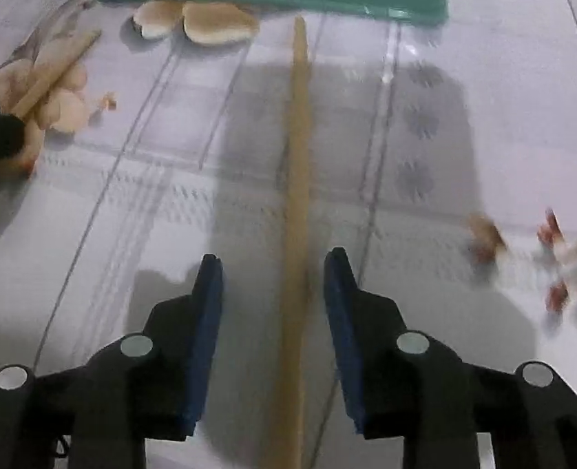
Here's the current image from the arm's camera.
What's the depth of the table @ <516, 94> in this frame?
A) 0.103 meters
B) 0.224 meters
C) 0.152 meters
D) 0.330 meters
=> C)
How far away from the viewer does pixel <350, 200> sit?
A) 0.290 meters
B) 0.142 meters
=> B)
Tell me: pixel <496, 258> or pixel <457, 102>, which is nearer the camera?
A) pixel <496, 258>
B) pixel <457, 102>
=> A)
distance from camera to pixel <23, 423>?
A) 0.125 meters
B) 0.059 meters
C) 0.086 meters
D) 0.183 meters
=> B)
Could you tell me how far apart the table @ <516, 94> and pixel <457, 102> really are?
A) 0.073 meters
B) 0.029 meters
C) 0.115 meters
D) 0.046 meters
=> B)
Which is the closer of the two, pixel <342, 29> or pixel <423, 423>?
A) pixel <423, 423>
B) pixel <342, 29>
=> A)
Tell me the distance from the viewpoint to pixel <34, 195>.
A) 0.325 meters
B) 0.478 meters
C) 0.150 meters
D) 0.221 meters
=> C)
